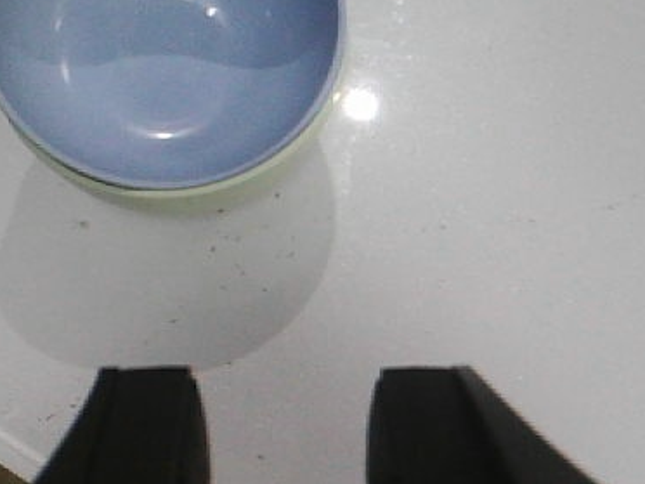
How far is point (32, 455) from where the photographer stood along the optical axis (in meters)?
0.314

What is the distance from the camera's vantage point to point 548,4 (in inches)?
15.85

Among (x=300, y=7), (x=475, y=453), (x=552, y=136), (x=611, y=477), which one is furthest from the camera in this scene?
(x=552, y=136)

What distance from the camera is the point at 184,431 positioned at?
10.0cm

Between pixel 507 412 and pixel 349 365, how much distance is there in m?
0.230

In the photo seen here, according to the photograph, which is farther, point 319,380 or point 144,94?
point 144,94

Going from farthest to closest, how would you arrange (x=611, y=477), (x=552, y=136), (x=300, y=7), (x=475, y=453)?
(x=552, y=136), (x=300, y=7), (x=611, y=477), (x=475, y=453)

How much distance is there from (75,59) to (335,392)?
17.2 cm

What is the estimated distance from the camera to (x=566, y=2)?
15.88 inches

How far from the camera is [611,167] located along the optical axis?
368 mm

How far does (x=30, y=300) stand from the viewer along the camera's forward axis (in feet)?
1.108

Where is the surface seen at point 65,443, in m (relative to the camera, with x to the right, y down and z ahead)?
(-0.029, 0.023, 0.097)

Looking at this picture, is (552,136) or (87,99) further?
(552,136)

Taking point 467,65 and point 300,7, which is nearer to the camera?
point 300,7

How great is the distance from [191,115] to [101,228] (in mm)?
61

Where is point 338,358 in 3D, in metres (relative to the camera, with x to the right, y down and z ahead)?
(0.006, 0.045, 0.332)

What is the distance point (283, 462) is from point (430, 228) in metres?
0.111

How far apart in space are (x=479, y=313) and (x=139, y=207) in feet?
0.453

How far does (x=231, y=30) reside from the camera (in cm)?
36.4

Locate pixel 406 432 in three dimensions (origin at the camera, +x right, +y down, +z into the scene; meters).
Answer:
(0.010, 0.022, 0.102)

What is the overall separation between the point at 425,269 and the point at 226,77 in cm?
11.7

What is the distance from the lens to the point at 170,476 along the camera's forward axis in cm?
9.2

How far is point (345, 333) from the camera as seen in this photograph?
33.6 cm
